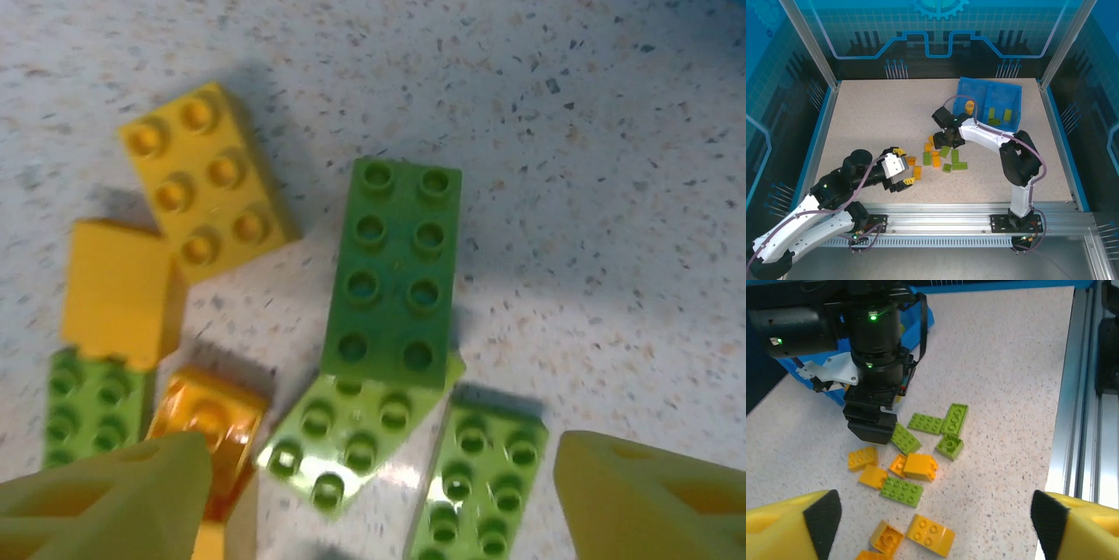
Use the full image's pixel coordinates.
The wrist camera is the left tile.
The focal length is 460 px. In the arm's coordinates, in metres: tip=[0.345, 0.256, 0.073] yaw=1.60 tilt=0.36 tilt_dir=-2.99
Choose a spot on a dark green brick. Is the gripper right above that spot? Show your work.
Dark green brick: pixel (391, 271)
Spot straight below the gripper: (386, 392)
Error right in the picture ≈ 0.002 m
Error up in the picture ≈ 0.035 m
Picture right, in the arm's axes = (cos(yaw), sin(yaw)) = (cos(1.60), sin(1.60)) = (-0.029, 1.000)
Picture up, in the arm's axes = (-sin(yaw), cos(yaw)) = (-1.000, -0.029)
Move = error right × picture right + error up × picture up = 0.002 × (-0.029, 1.000) + 0.035 × (-1.000, -0.029) = (-0.035, 0.001) m
Target = tip + move = (0.345, 0.256) + (-0.035, 0.001) = (0.310, 0.257) m
Distance to move = √((-0.035)² + 0.001²) = 0.035 m
Lined up (within 0.02 m)? 0.035 ≥ 0.02, so no
